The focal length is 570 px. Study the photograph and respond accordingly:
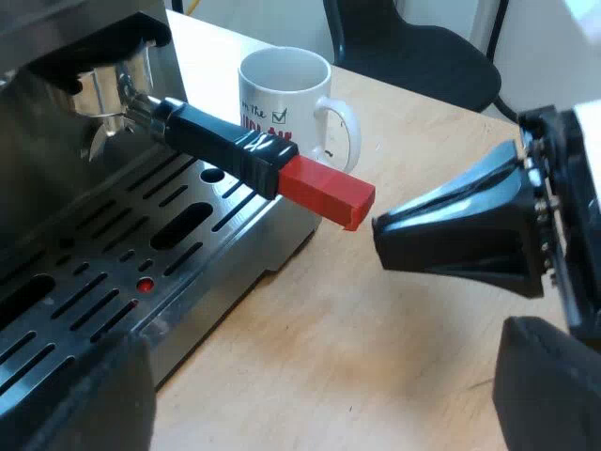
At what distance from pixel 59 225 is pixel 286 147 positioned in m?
0.194

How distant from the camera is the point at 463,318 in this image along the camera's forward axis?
42.5 cm

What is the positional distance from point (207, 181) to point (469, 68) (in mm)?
812

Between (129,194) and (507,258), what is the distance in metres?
0.281

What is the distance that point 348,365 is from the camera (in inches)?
15.36

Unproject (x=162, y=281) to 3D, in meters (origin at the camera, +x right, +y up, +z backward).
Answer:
(-0.092, -0.026, -0.360)

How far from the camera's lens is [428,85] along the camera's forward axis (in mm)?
1041

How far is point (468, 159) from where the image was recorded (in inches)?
22.44

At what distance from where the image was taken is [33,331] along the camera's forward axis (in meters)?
0.329

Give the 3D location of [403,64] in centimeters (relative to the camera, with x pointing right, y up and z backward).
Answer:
(18.0, 33.2, -108.3)

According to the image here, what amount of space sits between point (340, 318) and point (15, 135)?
0.245 meters

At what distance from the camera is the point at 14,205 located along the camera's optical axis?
36.5 centimetres

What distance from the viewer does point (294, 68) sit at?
52.5 centimetres

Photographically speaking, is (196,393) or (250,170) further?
(196,393)

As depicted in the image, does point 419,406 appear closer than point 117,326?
No

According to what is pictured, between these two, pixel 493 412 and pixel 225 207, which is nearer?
pixel 493 412

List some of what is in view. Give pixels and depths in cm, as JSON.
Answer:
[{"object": "mug", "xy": [292, 94], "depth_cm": 46.4}, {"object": "holder", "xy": [120, 89], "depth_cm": 31.3}, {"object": "machine", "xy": [56, 216], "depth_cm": 39.6}]

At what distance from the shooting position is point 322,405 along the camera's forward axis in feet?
1.205
